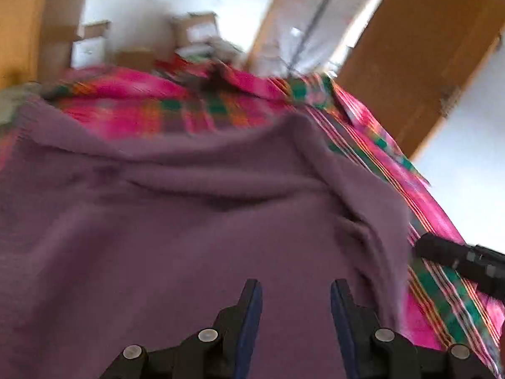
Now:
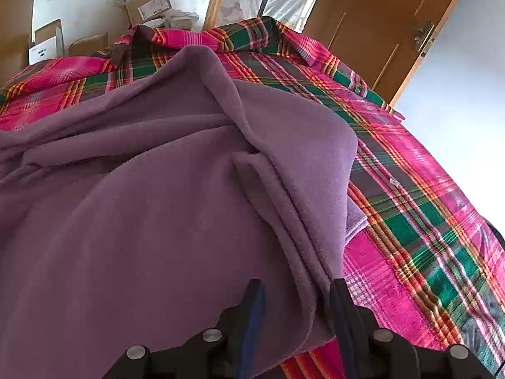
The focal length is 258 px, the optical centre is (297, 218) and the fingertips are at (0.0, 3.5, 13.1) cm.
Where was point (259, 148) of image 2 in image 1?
[362, 219]
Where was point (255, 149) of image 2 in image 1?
[357, 218]
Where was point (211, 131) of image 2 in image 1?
[313, 194]
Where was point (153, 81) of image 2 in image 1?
[260, 137]
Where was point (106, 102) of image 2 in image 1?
[215, 145]
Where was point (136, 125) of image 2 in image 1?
[238, 173]
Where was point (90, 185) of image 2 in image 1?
[196, 219]
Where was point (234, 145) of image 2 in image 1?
[334, 210]
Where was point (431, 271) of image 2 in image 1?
[448, 318]
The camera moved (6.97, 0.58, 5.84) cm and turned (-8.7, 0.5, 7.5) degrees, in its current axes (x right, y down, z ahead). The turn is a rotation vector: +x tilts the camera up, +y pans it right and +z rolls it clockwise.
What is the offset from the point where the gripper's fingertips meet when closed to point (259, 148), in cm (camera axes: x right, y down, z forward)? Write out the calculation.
In image 1: (362, 219)
Lens distortion: small
With the camera's turn undone = (362, 219) rotated by (8.7, -0.5, -7.5) degrees = (357, 171)
Disparity in x = 357 - 259 = 98 px
Pixels from centre = 357 - 297 = 60 px
Depth = (focal length * move right - pixels from centre * move ahead) / disparity = (258 * 6.97 - 60 * 5.84) / 98 = (1798.26 - 350.4) / 98 = 1447.86 / 98 = 14.8 cm
Right of the camera: about -2.3 cm
Down from the camera: about -4.2 cm
From the fingertips = (right, down, depth) - fingertips = (-2.3, -4.2, 14.8) - (0.0, 3.5, 13.1) = (-2.3, -7.7, 1.7) cm
Between the fingers? no
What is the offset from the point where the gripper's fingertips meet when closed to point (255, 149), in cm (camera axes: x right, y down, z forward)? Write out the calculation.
In image 1: (357, 218)
Lens distortion: small
With the camera's turn undone = (357, 218) rotated by (8.7, -0.5, -7.5) degrees = (352, 171)
Disparity in x = 352 - 255 = 97 px
Pixels from centre = 352 - 297 = 55 px
Depth = (focal length * move right - pixels from centre * move ahead) / disparity = (258 * 6.97 - 55 * 5.84) / 97 = (1798.26 - 321.2) / 97 = 1477.06 / 97 = 15.2 cm
Right of the camera: about -2.6 cm
Down from the camera: about -4.3 cm
From the fingertips = (right, down, depth) - fingertips = (-2.6, -4.3, 15.2) - (0.0, 3.5, 13.1) = (-2.6, -7.8, 2.1) cm
Between the fingers? no
